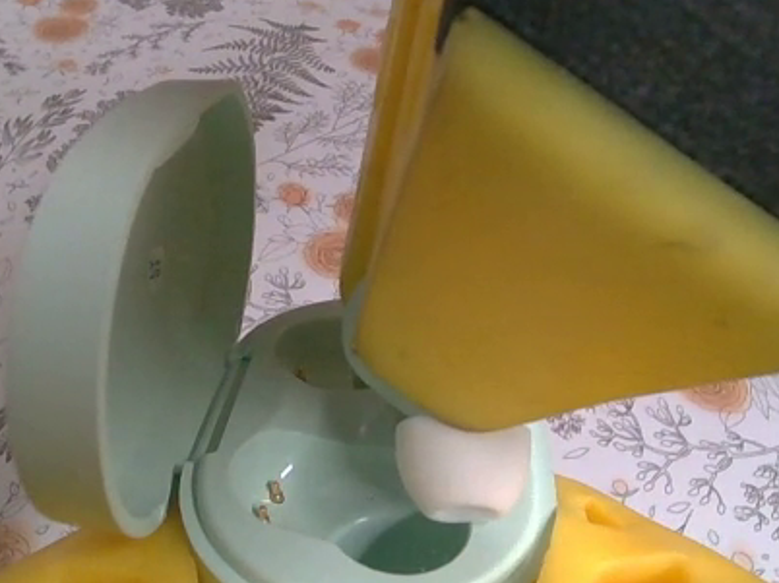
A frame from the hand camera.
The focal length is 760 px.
1. If the robot exchanged the positions of the lid and the earbud at x=458, y=475, would the lid appear on the left or right of the earbud at x=458, y=475?
Right.
2. Moving the lid away from the photo's centre by pushing: which side is the pusher on, left or right?
Right.
